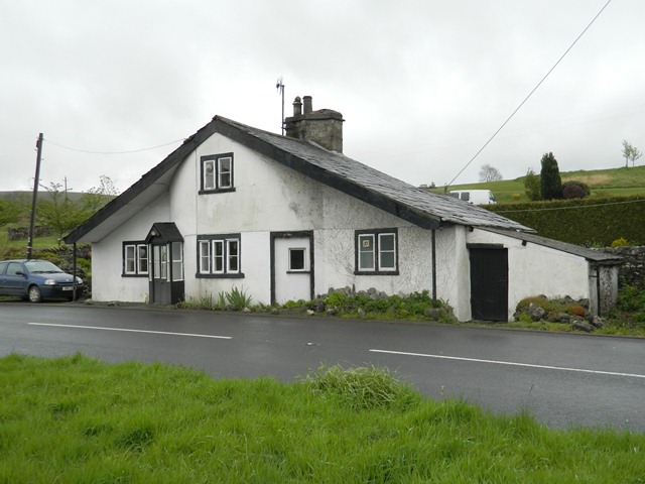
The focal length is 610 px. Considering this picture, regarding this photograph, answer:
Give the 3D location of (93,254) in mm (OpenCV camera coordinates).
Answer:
(-9545, 524, 25266)

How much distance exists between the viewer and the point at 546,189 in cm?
4659

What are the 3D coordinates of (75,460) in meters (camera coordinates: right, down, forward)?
(-1.91, 1.68, 4.68)

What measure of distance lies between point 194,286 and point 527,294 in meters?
11.7

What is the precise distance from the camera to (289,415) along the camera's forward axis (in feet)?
19.0

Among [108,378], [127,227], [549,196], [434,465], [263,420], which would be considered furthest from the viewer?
[549,196]

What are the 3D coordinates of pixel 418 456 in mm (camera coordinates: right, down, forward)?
(735, 1636, 4637)

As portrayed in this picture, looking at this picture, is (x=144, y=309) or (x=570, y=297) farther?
(x=144, y=309)

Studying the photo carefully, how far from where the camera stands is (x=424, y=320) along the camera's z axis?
53.6 feet

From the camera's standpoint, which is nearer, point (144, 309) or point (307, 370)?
point (307, 370)

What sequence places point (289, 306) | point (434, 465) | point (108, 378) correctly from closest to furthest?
point (434, 465)
point (108, 378)
point (289, 306)

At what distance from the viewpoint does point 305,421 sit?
5.56m

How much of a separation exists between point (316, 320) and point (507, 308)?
5.30 meters

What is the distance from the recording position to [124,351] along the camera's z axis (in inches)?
431

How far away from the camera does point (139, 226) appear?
23.8 metres

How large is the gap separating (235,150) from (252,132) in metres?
0.94

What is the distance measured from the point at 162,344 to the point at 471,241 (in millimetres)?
9411

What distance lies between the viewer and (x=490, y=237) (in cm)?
1703

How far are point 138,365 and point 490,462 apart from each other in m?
5.48

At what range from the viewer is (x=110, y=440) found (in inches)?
201

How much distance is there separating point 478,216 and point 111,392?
16.9 metres

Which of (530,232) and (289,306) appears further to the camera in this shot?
(530,232)

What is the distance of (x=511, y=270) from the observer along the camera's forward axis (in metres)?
16.7
